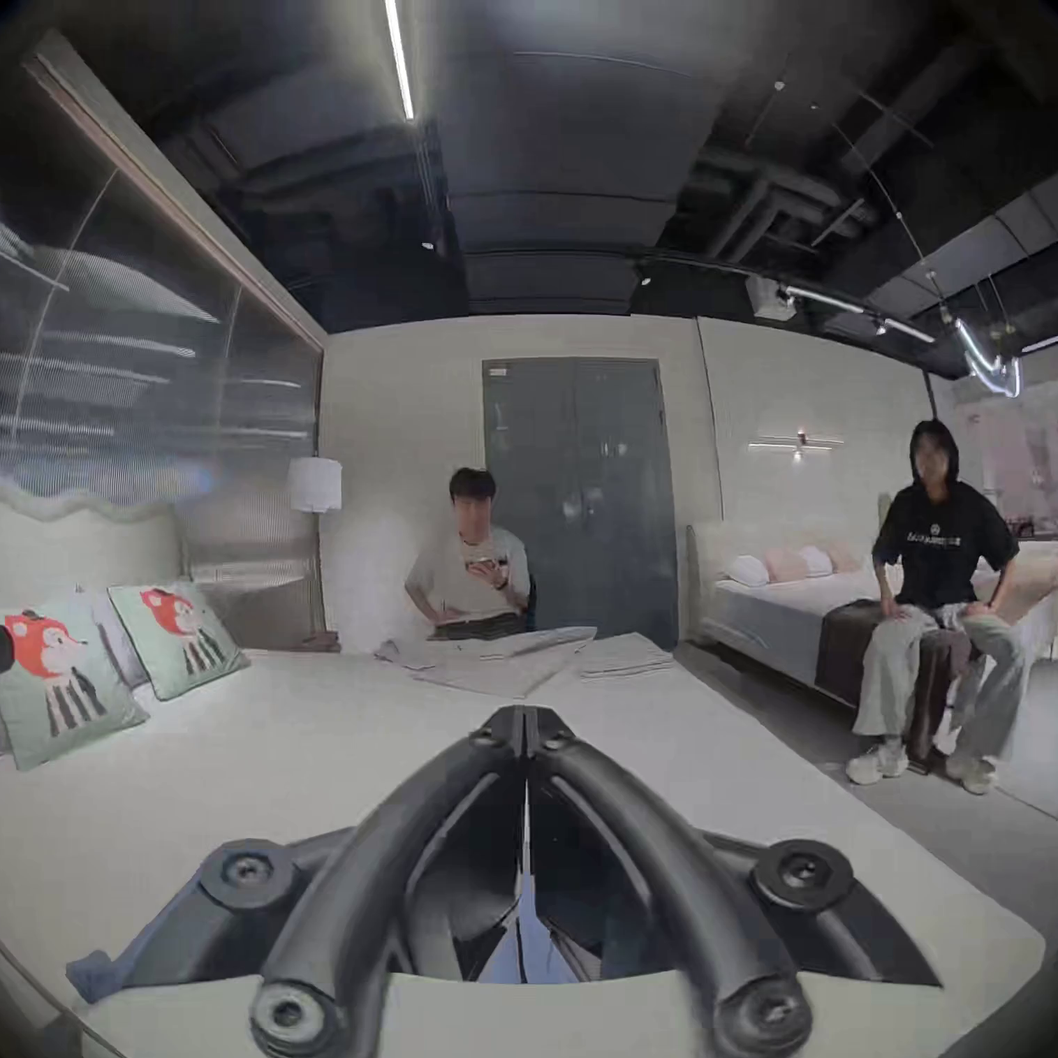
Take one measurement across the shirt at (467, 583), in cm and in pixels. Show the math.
Real span ~ 34.7 cm
Endpoints: (463, 541), (472, 619)
Span in pixels = sqrt((472 - 463)**2 + (619 - 541)**2) = 79 px
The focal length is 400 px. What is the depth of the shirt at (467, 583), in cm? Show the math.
Depth = focal length * real span / span in pixels = 400 * 34.7 / 79 = 175.7 cm
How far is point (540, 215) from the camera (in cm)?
184.4
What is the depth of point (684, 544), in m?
3.016
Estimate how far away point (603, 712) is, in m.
0.814
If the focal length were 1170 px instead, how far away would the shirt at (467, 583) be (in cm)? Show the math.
Depth = focal length * real span / span in pixels = 1170 * 34.7 / 79 = 513.9 cm
